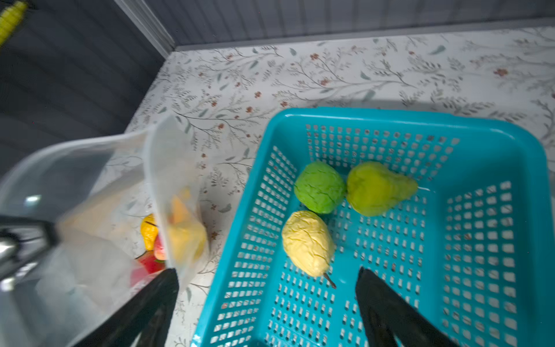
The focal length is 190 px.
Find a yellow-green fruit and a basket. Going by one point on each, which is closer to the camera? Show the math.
Yellow-green fruit: at (378, 188), depth: about 23.1 cm
Basket: at (461, 248), depth: about 20.9 cm
Comparison: 20.9 < 23.1
Closer: basket
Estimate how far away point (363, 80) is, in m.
0.368
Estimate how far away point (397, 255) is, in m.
0.254
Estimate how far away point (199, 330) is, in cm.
20.3
